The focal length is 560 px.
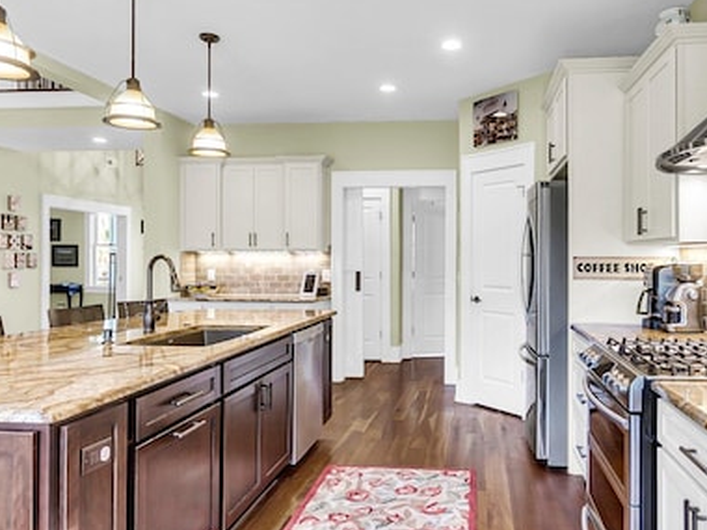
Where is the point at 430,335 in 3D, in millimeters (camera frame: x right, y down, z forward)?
(1057, 938, 7411)

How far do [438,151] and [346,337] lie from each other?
2240mm

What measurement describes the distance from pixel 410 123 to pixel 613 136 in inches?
117

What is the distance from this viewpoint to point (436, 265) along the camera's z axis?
7387 millimetres

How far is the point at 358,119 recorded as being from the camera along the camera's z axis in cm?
594

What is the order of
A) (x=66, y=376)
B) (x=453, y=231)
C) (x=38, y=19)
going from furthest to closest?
(x=453, y=231) > (x=38, y=19) > (x=66, y=376)

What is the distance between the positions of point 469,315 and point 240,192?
2.77m

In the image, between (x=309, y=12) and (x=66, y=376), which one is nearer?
(x=66, y=376)

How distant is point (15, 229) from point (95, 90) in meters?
3.58

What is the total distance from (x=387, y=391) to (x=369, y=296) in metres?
1.62

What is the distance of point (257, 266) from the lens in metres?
6.37

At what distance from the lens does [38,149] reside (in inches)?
284

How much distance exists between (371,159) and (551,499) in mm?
3930

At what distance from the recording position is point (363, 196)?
22.2 feet

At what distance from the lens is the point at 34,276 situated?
7896mm

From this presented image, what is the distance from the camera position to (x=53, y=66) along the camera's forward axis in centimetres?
445

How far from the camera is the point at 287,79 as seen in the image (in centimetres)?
466

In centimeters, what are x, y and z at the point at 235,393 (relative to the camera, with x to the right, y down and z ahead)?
(-53, 59, 271)

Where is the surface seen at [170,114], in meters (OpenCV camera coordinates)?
(-1.84, -1.55, 5.99)

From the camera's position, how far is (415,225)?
7328 mm

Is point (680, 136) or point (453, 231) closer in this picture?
point (680, 136)

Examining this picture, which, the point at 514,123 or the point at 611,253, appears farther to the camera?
the point at 514,123

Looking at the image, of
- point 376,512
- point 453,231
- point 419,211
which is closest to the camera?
point 376,512
